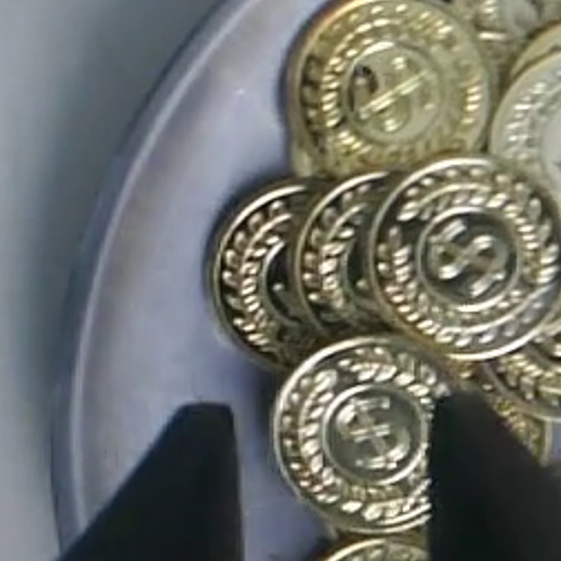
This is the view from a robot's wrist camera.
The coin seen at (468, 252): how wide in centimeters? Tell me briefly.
Looks like 3.4 cm.
